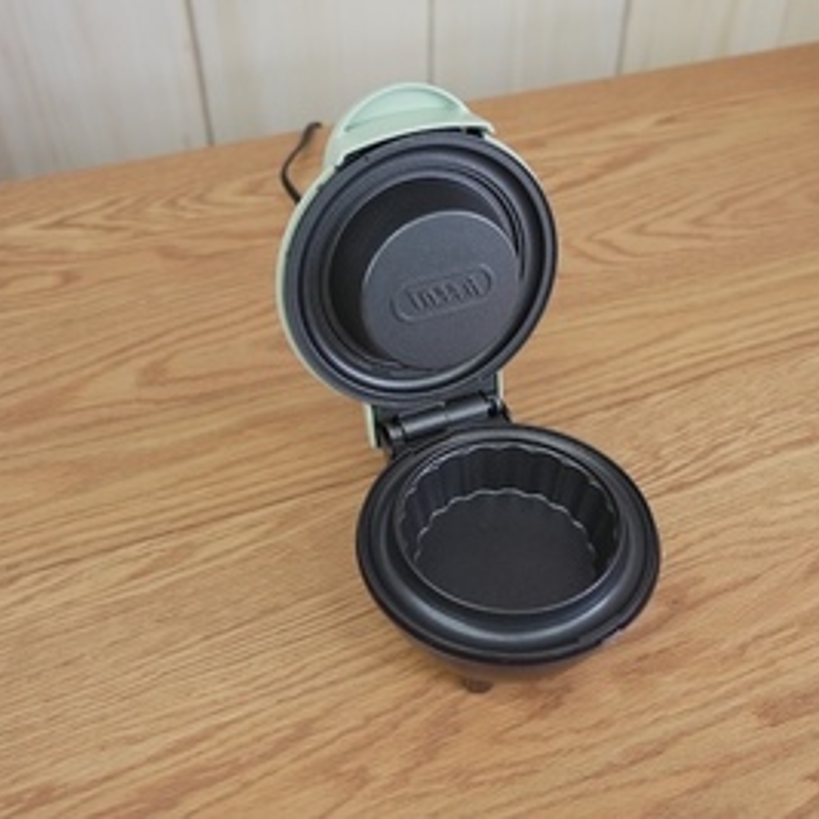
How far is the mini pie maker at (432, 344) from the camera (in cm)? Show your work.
Edge pixels: (363, 97), (549, 663)
Real size ≈ 25.8 cm
Apparent size = √((549 − 363)² + (663 − 97)²) = 596 px
Focal length ≈ 1020 px
Distance = focal length × real size ÷ apparent size = 1020 × 25.8 ÷ 596 = 44.2 cm
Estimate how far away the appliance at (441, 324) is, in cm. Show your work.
Edge pixels: (365, 97), (554, 664)
Real size ≈ 25.9 cm
Apparent size = √((554 − 365)² + (664 − 97)²) = 598 px
Distance = focal length × real size ÷ apparent size = 1020 × 25.9 ÷ 598 = 44.2 cm
